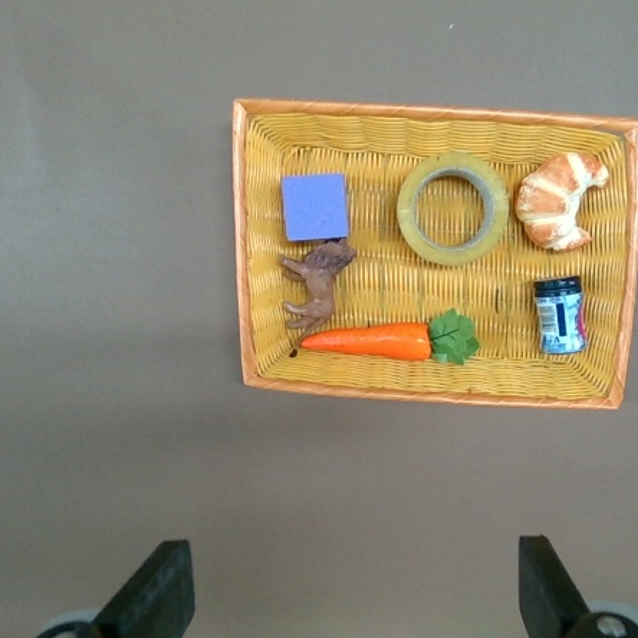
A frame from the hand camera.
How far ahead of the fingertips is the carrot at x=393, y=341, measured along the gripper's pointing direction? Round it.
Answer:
44 centimetres
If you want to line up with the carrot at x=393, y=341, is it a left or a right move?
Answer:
right
